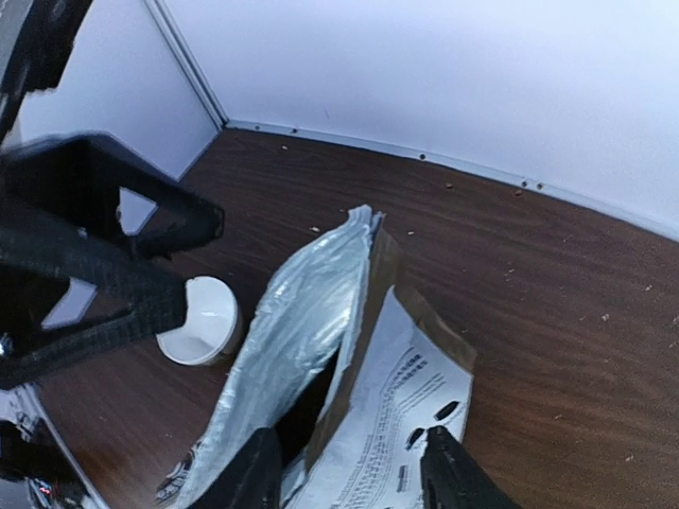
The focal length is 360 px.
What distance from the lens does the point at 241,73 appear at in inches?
24.54

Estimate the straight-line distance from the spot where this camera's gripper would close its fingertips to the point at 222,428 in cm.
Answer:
4.6

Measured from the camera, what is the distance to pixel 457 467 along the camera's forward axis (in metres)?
0.067

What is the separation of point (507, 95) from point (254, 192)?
430 mm

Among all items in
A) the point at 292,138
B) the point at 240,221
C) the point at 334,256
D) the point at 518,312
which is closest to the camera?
the point at 334,256

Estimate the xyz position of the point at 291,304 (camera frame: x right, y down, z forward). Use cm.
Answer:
(-1.9, 1.9, 12.6)

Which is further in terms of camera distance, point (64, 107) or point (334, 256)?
point (64, 107)

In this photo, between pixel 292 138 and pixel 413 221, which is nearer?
pixel 413 221

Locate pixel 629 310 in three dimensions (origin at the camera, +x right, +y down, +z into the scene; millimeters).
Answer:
(354, 72, 346)

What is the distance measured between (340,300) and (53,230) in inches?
3.94

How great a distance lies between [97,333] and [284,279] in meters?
0.066

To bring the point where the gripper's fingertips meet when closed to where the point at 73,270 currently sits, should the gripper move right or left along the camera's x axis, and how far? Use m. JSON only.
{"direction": "left", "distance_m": 0.071}

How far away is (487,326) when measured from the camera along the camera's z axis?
390 mm

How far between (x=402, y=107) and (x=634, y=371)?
0.490 m

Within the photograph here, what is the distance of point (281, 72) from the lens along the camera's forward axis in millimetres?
578

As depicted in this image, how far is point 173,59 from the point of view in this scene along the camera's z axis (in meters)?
0.626

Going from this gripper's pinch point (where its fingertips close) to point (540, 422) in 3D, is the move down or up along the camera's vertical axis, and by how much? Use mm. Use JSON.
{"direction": "down", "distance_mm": 127}

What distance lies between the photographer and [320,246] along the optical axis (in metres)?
0.129

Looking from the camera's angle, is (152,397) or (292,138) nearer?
(152,397)

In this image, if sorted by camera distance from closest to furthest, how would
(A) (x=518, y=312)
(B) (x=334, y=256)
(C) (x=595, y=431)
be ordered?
1. (B) (x=334, y=256)
2. (C) (x=595, y=431)
3. (A) (x=518, y=312)

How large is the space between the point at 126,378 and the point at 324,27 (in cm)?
60.6

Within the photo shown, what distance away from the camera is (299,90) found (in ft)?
1.963

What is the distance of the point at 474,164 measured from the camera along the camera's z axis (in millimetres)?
528

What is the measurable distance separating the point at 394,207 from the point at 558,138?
25.9 cm

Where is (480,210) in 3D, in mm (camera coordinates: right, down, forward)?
(189, -58, 477)

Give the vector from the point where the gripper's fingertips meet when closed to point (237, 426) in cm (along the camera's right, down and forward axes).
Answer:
(-3.9, 0.6, 1.9)

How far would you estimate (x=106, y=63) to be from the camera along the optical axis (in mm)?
504
